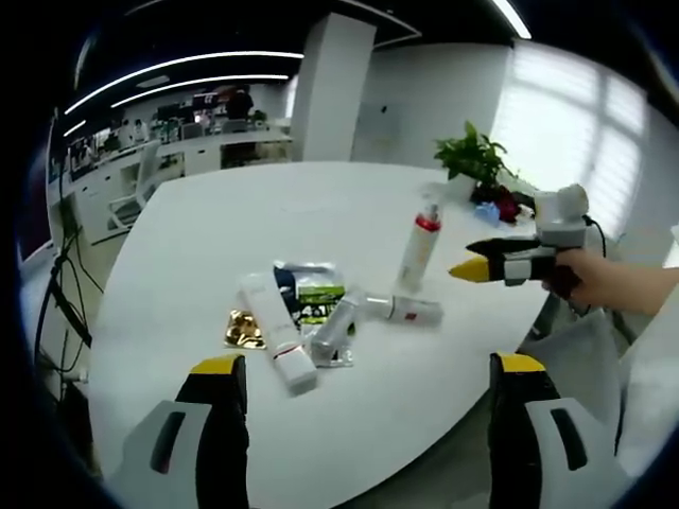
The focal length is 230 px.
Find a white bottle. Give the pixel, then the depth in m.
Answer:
(417, 251), 0.349 m

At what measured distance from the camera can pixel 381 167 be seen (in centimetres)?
125.0

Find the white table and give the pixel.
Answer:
[201, 233]

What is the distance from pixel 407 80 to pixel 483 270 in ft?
10.686

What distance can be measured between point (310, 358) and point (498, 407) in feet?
0.686

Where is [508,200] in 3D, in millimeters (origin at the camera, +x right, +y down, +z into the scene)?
(709, -290, 885)

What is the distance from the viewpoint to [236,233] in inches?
17.58

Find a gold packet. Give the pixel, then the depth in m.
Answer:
[246, 331], 0.264 m

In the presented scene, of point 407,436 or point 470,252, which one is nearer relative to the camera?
point 407,436

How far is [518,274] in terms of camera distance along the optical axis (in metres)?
0.218

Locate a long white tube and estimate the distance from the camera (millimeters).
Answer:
[278,335], 242 millimeters

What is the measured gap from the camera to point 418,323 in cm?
33.1

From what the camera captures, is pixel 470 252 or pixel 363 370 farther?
pixel 470 252

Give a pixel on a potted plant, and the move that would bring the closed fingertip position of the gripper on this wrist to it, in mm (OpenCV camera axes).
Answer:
[473,158], offset (525, -527, 748)

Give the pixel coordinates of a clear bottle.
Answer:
(332,329)

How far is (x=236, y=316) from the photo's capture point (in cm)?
27.8

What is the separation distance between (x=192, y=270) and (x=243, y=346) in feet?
0.660

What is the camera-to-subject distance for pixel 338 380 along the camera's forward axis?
23.9 centimetres

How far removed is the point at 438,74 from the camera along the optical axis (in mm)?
1936

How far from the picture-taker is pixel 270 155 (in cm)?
297.2

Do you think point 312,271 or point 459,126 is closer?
point 312,271

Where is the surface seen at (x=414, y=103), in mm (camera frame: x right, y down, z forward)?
(697, -2067, 2358)

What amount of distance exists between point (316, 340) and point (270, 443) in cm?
13.4
